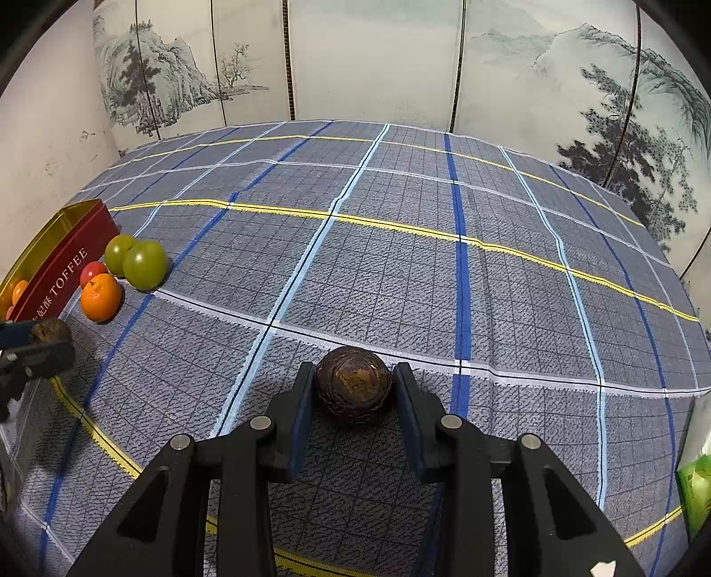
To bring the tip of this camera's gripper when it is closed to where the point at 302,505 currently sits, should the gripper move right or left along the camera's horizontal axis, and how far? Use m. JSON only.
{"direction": "left", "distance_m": 0.022}

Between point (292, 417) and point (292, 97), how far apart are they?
911mm

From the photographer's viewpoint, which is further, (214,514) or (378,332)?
(378,332)

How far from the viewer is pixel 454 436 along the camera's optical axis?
0.069 meters

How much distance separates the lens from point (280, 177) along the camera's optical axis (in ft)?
0.869

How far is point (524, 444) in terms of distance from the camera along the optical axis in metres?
0.061

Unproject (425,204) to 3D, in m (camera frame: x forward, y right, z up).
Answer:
(0.227, 0.065, 0.085)

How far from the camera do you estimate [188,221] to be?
8.64 inches

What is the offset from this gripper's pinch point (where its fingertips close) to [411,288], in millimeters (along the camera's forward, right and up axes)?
(33, 34, 44)

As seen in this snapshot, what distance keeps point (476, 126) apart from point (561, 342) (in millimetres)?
733

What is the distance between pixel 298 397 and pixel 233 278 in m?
0.110

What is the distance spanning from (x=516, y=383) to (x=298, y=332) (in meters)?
0.119

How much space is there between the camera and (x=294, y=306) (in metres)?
0.154

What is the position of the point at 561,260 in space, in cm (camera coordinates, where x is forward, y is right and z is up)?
(18.4, 18.0, 3.5)

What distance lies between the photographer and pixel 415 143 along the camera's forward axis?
345mm

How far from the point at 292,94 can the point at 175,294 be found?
815 millimetres

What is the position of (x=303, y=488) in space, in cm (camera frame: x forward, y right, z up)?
(9.3, -2.1, -7.8)

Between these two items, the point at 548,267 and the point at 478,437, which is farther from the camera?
the point at 548,267

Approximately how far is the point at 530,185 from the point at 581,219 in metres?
0.082

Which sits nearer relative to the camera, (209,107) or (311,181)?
(311,181)

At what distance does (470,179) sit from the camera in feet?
0.890

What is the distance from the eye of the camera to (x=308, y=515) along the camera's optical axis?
8.5 cm

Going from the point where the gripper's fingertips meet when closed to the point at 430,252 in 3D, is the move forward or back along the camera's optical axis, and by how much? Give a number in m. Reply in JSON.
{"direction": "forward", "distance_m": 0.055}

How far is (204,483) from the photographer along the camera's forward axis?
2.37 inches

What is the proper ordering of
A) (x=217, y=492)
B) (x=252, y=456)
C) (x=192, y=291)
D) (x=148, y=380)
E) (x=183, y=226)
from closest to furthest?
(x=252, y=456) → (x=217, y=492) → (x=148, y=380) → (x=192, y=291) → (x=183, y=226)

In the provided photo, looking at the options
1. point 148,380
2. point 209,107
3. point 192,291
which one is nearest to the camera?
point 148,380

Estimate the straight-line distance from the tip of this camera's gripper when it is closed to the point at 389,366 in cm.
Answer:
1.7
